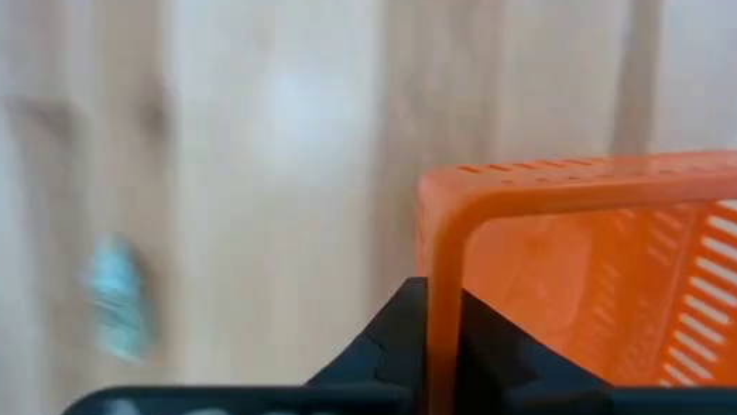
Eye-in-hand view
What is the direct line distance between the surface at (684, 10) and the surface at (684, 243)? I need it in inches. Tell me briefly. ~3.4 inches
Tell me how far into the scene the surface at (336, 339) sits, measured from the camera. I need it in inches. Tell me briefly. 8.1 inches or so.
Assess if the surface at (7, 390) is at a larger distance from the camera than the surface at (319, 148). yes
The surface at (484, 249): less than 8.8 inches from camera? yes
Could you tell me how far apart the surface at (484, 249) and the surface at (7, 390) really are? I need it in inches. Answer in a sentence. That's roughly 10.1 inches.
Quick one: depth of the surface at (684, 10)? I need it in inches. Tell me briefly. Roughly 6.4 inches.
How far is the surface at (660, 98) from where the picture was taken? I need it in inches. Answer in a sentence. I'd say 6.6 inches.
What's the depth to the surface at (684, 243)? I need it in inches. Tell me briefly. 6.4 inches from the camera.
